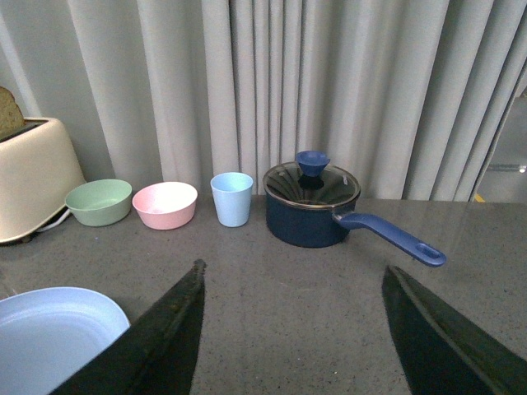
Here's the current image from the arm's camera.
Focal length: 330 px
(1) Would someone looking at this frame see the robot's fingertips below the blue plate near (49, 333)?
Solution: no
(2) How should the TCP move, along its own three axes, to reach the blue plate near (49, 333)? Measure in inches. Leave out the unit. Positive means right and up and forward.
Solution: [-10.3, -10.1, 7.0]
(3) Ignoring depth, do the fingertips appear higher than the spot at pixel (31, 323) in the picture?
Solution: yes
